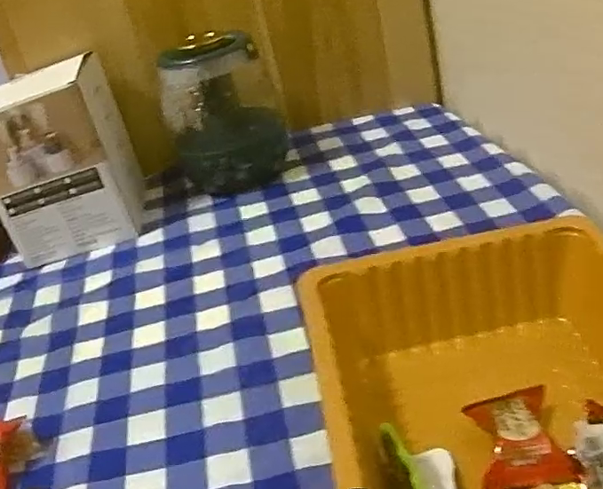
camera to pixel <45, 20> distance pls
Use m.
0.704 metres
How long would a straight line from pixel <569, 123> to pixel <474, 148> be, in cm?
15.9 centimetres
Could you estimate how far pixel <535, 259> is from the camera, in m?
0.453 metres
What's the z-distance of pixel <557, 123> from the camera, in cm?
59.7 centimetres
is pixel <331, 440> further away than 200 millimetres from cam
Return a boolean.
true
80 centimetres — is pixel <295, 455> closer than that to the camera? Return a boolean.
true
